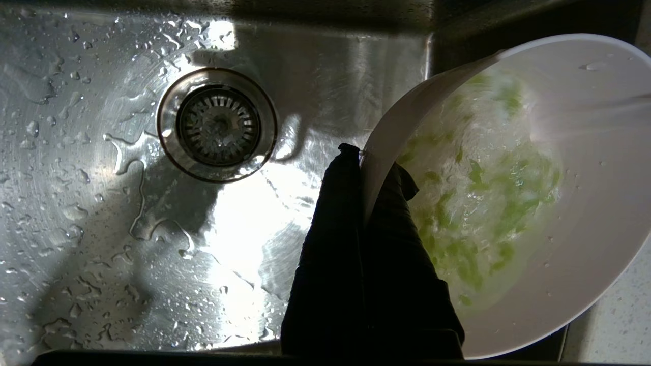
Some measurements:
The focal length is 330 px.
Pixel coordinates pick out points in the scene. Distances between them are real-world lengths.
The spot at pixel (x=444, y=38) and the spot at pixel (x=204, y=93) are 9.6 in apart.
The spot at pixel (x=93, y=200) and the spot at pixel (x=167, y=211) are 2.6 in apart.
The spot at pixel (x=32, y=48) and the spot at pixel (x=275, y=120) are 8.1 in apart.
The depth of the spot at pixel (x=167, y=211) is 13.3 in.
